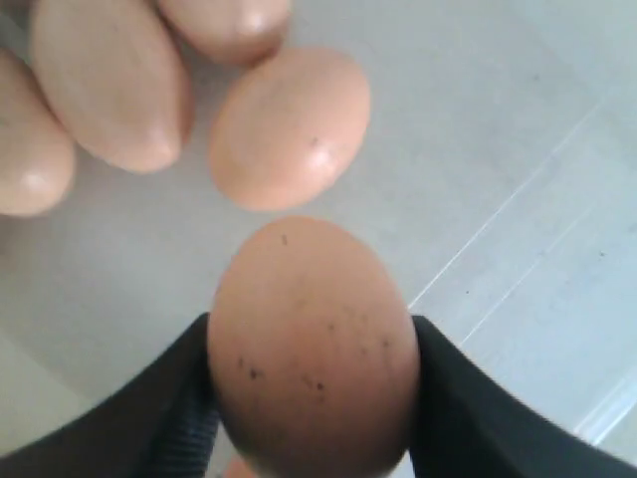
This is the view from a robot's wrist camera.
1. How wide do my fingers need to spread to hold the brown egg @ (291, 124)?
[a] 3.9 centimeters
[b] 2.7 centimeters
a
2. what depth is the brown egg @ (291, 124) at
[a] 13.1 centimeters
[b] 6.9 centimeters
a
